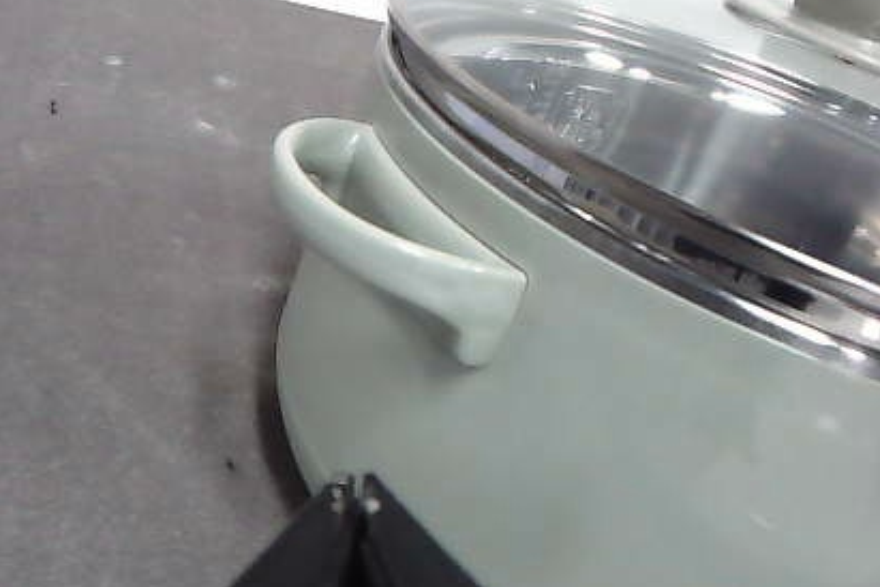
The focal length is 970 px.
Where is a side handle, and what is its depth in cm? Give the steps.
Location: (392, 234)
Opposite edges: (281, 131), (499, 343)
Size in pixels = sqrt((499 - 281)^2 + (343 - 131)^2) = 304 px
Real size ≈ 7.5 cm
Depth = focal length * real size / size in pixels = 970 * 7.5 / 304 = 23.9 cm
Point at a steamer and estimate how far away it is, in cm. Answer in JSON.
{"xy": [660, 440], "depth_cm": 20.1}
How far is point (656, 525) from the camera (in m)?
0.208
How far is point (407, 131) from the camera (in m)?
0.234
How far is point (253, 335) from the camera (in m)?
0.372
